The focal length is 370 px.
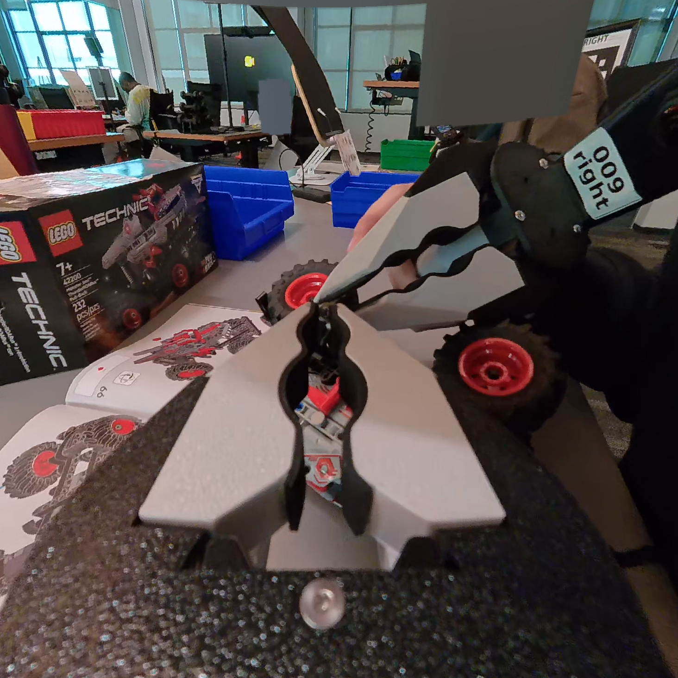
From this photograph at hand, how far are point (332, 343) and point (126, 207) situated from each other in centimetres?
32.9

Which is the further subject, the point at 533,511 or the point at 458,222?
the point at 458,222

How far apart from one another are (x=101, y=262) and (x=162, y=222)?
102 millimetres

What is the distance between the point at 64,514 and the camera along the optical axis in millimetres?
62

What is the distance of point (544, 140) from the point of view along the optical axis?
1.028 metres

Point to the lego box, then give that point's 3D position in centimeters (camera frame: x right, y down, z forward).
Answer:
(26, 278), at (-24.2, -4.7, 28.0)

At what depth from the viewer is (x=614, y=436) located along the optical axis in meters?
0.321

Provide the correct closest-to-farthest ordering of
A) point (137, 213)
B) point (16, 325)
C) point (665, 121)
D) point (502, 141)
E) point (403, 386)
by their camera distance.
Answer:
point (403, 386)
point (665, 121)
point (16, 325)
point (137, 213)
point (502, 141)

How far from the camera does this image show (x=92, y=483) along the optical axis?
68 millimetres

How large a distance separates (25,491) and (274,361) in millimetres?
227

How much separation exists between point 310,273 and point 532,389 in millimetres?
142

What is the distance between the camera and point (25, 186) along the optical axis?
317 millimetres

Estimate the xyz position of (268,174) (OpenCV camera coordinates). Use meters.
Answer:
(-0.132, -0.304, 0.692)

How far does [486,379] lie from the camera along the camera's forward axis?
173 millimetres

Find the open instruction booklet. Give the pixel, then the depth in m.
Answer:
[151,364], 0.319 m

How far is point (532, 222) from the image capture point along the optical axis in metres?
0.194

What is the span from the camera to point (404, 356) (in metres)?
0.106

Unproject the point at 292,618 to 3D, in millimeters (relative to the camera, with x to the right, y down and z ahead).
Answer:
(-6, 36, 48)

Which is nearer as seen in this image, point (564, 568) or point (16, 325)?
point (564, 568)
